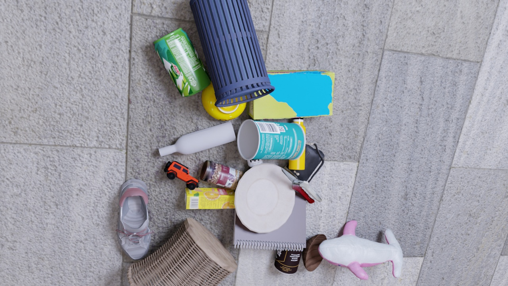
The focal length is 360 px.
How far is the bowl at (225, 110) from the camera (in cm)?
91.9
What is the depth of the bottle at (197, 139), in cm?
94.2
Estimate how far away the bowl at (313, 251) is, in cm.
111.8
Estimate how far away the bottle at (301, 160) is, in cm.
98.8
